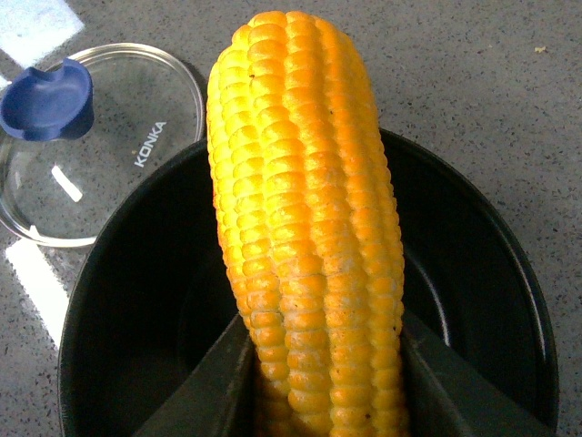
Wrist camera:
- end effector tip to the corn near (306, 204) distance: 3.5 centimeters.
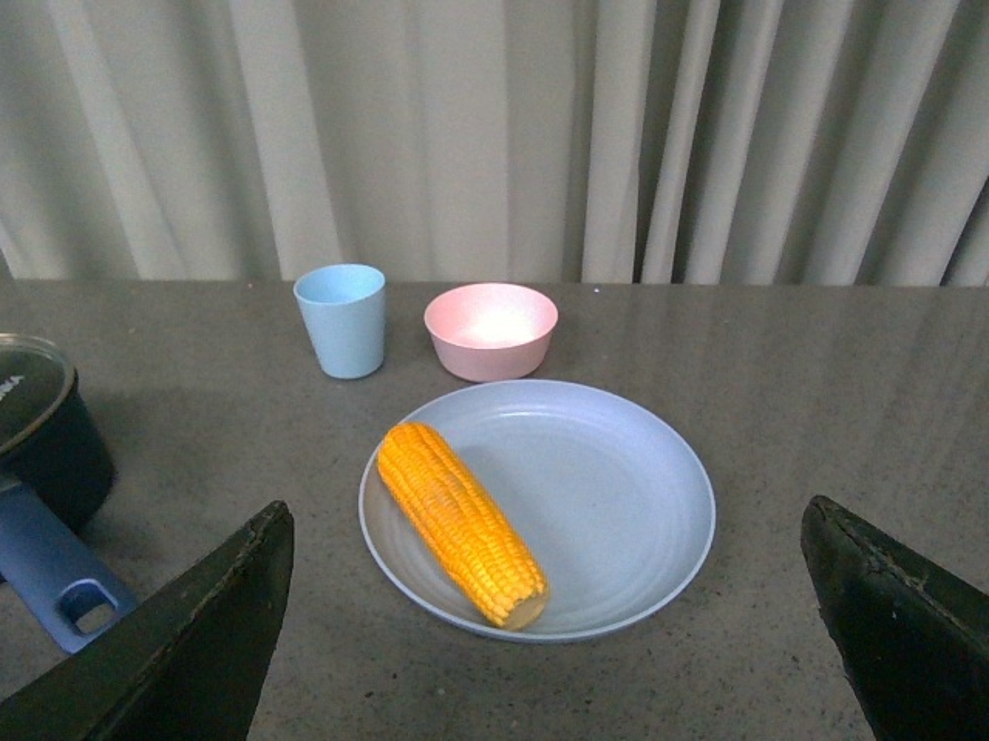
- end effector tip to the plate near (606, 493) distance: 33.7 centimeters.
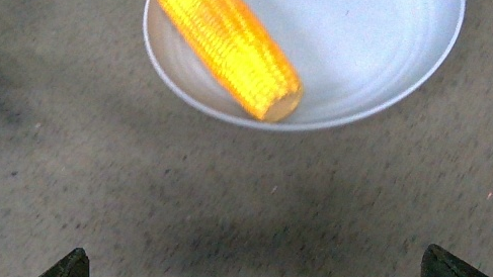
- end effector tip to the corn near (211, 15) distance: 20.4 centimeters.
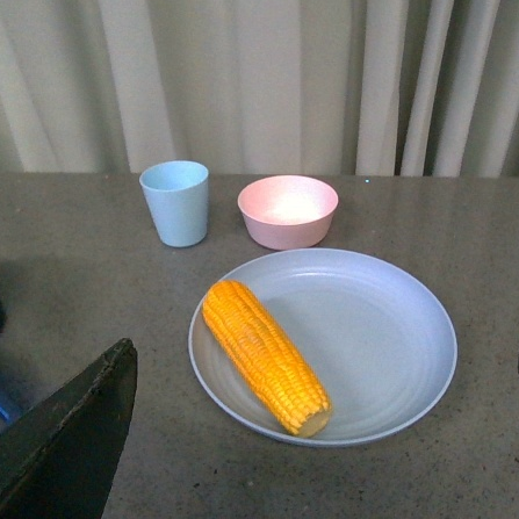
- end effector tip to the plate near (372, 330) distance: 33.8 centimeters.
